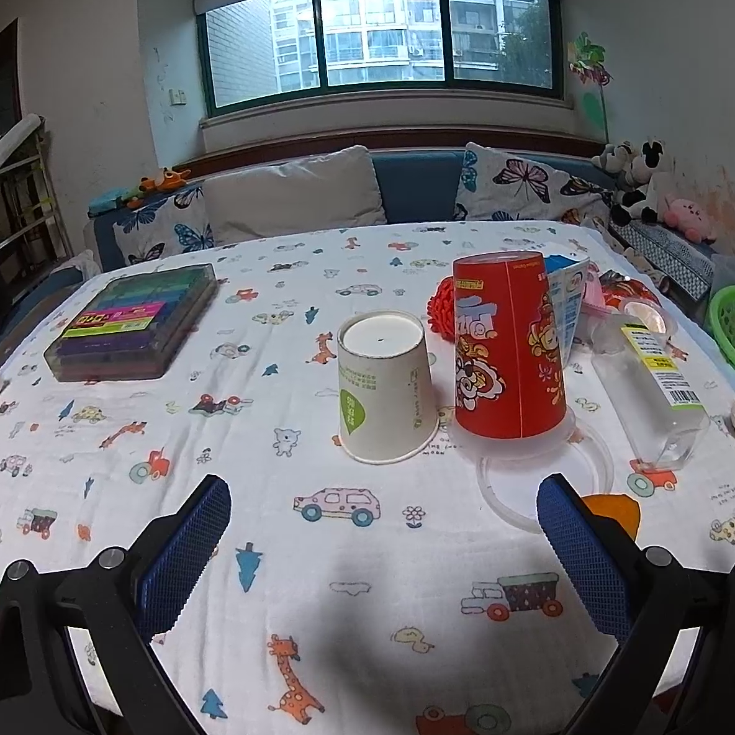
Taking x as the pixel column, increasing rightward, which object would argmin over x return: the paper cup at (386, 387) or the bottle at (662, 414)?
the paper cup
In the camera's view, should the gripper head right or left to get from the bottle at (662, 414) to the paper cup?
left
